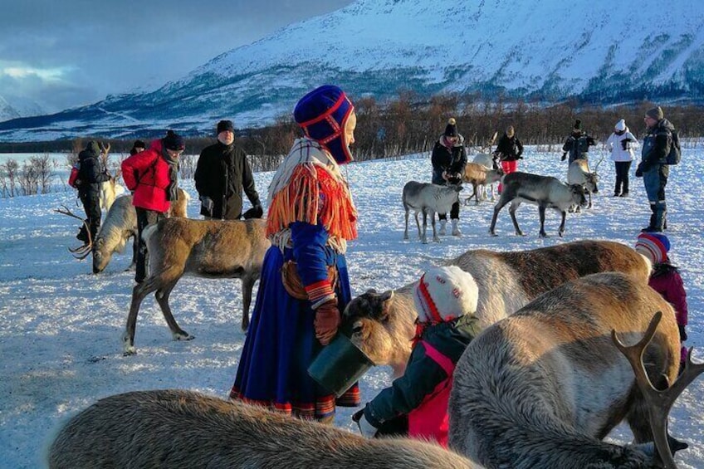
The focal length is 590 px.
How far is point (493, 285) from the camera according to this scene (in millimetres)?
3781

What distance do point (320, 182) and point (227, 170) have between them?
455 cm

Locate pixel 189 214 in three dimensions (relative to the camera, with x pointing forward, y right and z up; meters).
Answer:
(13.40, -3.70, 0.45)

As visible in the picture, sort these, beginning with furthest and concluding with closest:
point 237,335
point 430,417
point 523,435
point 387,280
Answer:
point 387,280, point 237,335, point 430,417, point 523,435

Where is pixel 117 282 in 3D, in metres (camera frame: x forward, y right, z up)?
(7.90, -3.16, -0.65)

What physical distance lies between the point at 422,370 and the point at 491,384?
0.33m

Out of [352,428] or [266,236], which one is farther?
[352,428]

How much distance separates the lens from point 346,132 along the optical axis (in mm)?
2713

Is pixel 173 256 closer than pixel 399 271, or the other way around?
pixel 173 256

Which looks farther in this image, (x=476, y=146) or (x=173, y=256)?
(x=476, y=146)

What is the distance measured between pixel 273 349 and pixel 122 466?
125cm

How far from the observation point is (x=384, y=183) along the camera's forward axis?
57.8ft

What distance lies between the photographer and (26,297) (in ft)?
23.5

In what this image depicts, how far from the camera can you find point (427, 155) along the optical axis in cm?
2805

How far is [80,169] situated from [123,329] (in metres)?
5.19

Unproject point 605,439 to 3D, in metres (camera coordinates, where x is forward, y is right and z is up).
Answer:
(3.31, 1.43, -1.16)

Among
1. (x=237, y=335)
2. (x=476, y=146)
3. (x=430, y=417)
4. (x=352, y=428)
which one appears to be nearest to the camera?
(x=430, y=417)

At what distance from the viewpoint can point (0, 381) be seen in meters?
4.59

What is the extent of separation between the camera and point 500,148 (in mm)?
15328

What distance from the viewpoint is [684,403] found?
12.6ft

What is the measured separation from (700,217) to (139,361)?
10.1 metres

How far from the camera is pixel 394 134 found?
3938 cm

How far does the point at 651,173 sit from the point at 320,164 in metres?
8.56
